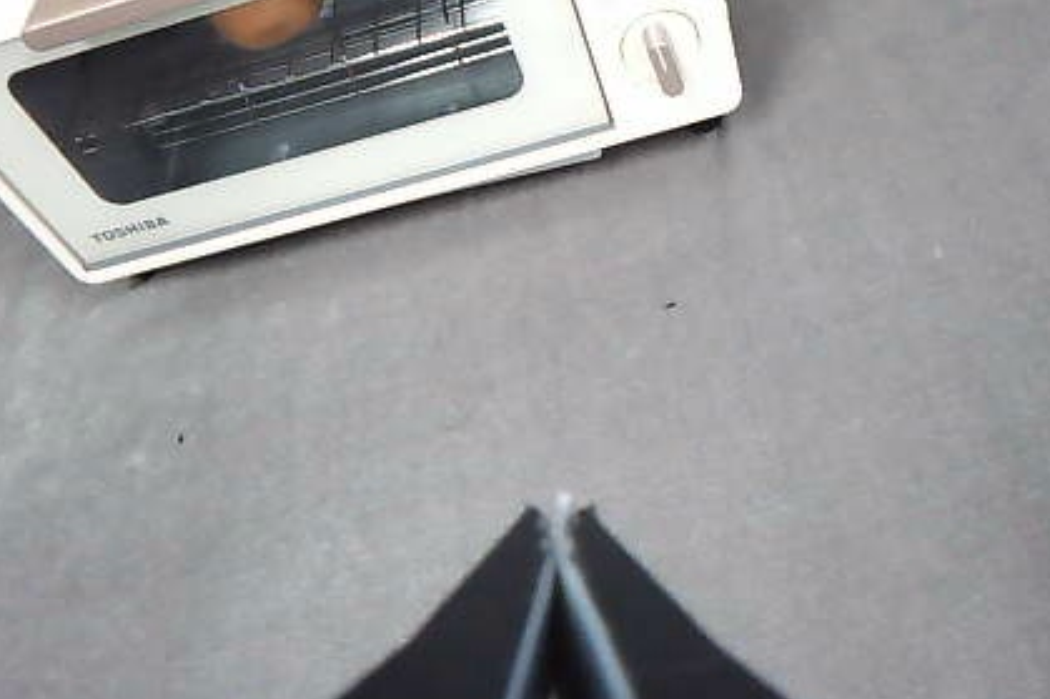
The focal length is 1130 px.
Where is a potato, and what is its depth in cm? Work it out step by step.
Location: (264, 21)
Edges: (221, 37), (321, 6)
Apparent span = sqrt((321 - 221)**2 + (37 - 6)**2) = 105 px
Physical span ~ 4.7 cm
Distance = focal length * physical span / apparent span = 1130 * 4.7 / 105 = 50.6 cm
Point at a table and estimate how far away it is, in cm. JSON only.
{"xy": [948, 344], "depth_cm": 47.5}
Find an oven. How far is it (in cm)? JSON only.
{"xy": [322, 156], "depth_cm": 55.7}
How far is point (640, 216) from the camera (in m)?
0.565
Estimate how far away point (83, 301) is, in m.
0.629
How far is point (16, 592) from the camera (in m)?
0.519
